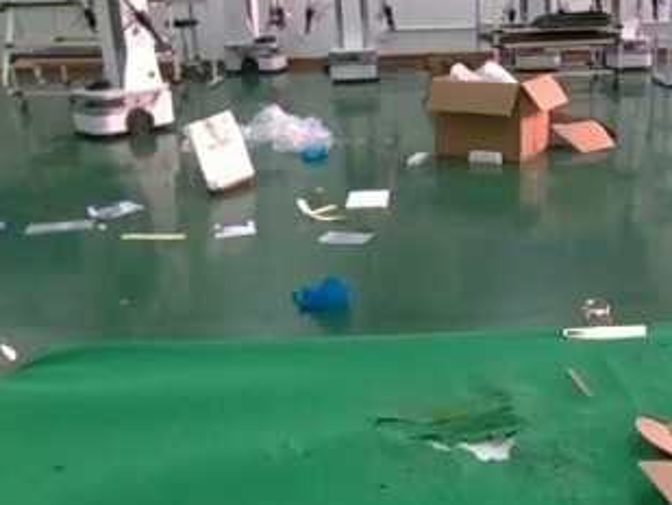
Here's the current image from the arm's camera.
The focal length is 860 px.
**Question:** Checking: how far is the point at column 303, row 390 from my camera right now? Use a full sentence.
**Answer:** Relative to the camera, the point at column 303, row 390 sits at a depth of 660 millimetres.

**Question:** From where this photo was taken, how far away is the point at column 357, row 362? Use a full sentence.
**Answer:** Measured from the camera, the point at column 357, row 362 is 700 millimetres away.

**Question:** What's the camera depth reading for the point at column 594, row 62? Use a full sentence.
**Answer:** From the lens, the point at column 594, row 62 is about 5801 millimetres away.

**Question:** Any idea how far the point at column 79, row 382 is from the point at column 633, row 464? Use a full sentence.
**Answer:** The real-world distance between the point at column 79, row 382 and the point at column 633, row 464 is approximately 434 millimetres.

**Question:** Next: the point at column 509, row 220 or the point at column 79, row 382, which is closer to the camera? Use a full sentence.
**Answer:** Of the point at column 79, row 382 and the point at column 509, row 220, the one nearer the lens is the point at column 79, row 382.

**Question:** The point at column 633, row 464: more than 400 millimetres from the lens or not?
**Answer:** yes

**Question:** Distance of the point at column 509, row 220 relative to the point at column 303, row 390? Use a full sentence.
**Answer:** The distance separating the point at column 303, row 390 and the point at column 509, row 220 is roughly 2843 millimetres.

